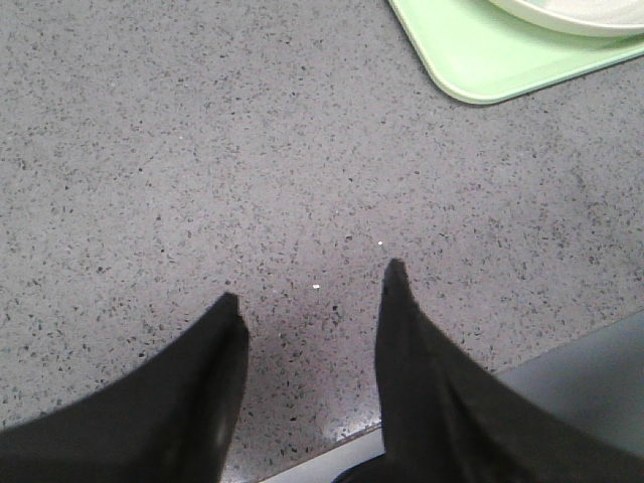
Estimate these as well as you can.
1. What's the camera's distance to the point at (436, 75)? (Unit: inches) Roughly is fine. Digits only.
13
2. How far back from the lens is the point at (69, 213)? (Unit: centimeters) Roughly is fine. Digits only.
28
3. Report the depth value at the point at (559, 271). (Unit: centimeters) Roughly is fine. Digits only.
29
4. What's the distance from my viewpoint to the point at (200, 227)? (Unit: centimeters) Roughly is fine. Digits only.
28
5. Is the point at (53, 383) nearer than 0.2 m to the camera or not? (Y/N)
N
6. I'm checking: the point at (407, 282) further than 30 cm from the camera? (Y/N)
N
